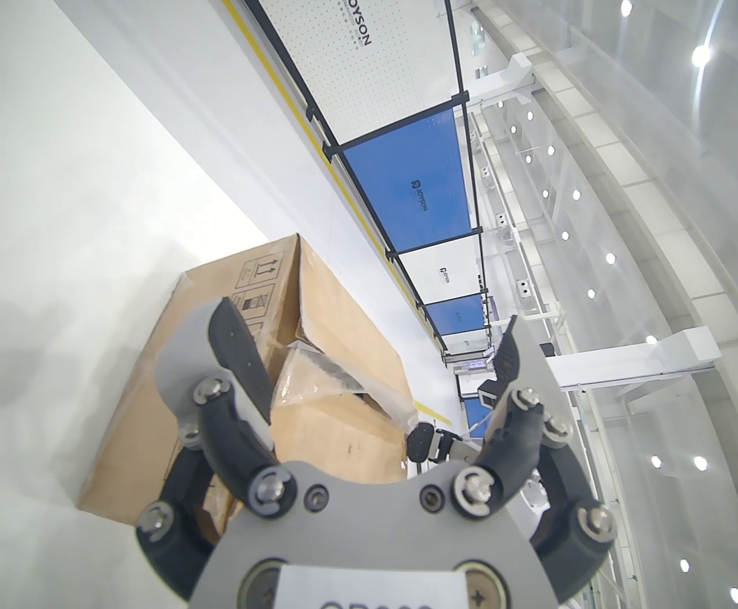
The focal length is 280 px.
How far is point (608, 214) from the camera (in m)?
4.638
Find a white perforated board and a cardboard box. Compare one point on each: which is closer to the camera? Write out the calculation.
White perforated board: pixel (372, 62), depth ≈ 162.8 cm
Cardboard box: pixel (288, 297), depth ≈ 22.8 cm
Compare the depths: 22.8 < 162.8
Closer: cardboard box
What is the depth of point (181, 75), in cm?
100.9
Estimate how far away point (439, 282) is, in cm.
344.7
